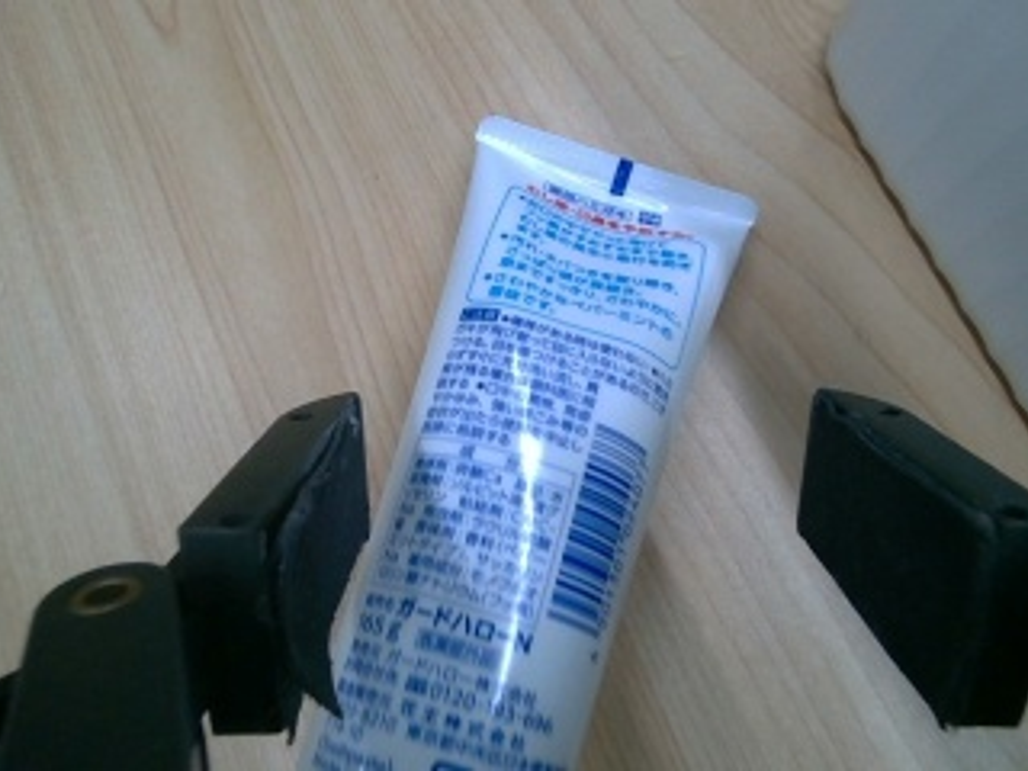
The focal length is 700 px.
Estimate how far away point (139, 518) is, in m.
0.133
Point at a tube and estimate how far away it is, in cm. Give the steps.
Position in the image: (554, 435)
Edges: (401, 443), (639, 520)
Apparent size = sqrt((639 - 401)^2 + (520 - 443)^2) = 250 px
True size ≈ 4.1 cm
Distance = focal length * true size / apparent size = 700 * 4.1 / 250 = 11.5 cm
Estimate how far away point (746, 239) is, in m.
0.157
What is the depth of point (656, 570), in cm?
13.5
